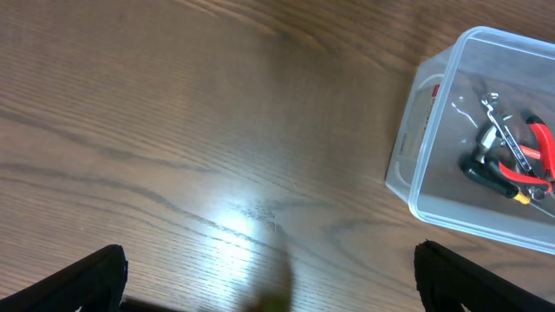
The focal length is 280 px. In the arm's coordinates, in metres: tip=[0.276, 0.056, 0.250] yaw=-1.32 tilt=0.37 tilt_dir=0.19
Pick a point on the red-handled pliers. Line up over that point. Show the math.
Red-handled pliers: pixel (532, 182)
Where the gripper would land: (273, 165)
Offset right in the image ≈ 0.329 m
Offset up in the image ≈ -0.017 m
Image right, in the arm's axes = (cos(yaw), sin(yaw)) = (cos(-1.32), sin(-1.32)) = (0.248, -0.969)
Image up, in the arm's axes = (-sin(yaw), cos(yaw)) = (0.969, 0.248)
Move = offset right · image right + offset up · image up = 0.329 · (0.248, -0.969) + (-0.017) · (0.969, 0.248) = (0.065, -0.323) m
New position = tip + move = (0.276, 0.056) + (0.065, -0.323) = (0.341, -0.267) m
Distance to move = √(0.065² + (-0.323)²) = 0.329 m
Lined up to begin with (within 0.02 m)? 0.329 ≥ 0.02, so no
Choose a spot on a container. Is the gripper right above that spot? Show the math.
Container: pixel (499, 61)
Where the gripper would land: (273, 165)
Offset right in the image ≈ 0.245 m
Offset up in the image ≈ 0.122 m
Image right, in the arm's axes = (cos(yaw), sin(yaw)) = (cos(-1.32), sin(-1.32)) = (0.248, -0.969)
Image up, in the arm's axes = (-sin(yaw), cos(yaw)) = (0.969, 0.248)
Move = offset right · image right + offset up · image up = 0.245 · (0.248, -0.969) + 0.122 · (0.969, 0.248) = (0.179, -0.207) m
New position = tip + move = (0.276, 0.056) + (0.179, -0.207) = (0.455, -0.151) m
Distance to move = √(0.179² + (-0.207)²) = 0.274 m
Lined up (within 0.02 m)? 0.274 ≥ 0.02, so no
